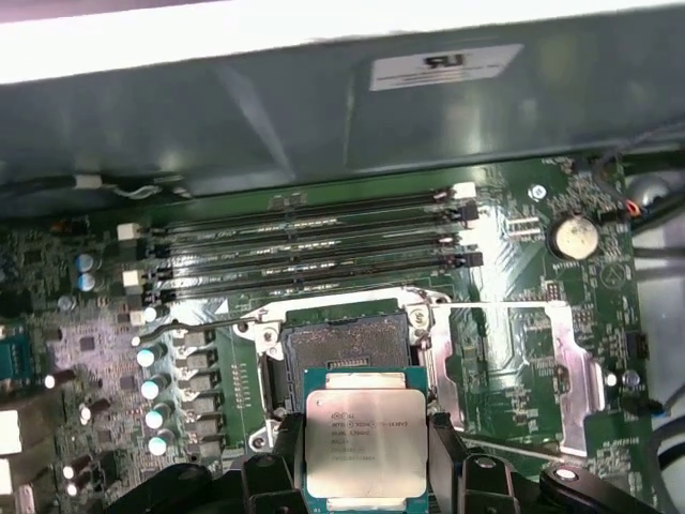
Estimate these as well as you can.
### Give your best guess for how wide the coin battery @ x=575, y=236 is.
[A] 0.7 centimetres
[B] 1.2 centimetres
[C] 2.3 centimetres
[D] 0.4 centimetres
C

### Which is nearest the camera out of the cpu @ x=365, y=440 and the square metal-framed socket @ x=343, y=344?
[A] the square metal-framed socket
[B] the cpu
B

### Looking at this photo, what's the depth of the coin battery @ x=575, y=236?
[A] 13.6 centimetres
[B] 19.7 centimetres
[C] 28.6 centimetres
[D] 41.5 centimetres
B

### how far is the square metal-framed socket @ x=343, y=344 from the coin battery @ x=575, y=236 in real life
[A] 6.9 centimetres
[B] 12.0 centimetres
B

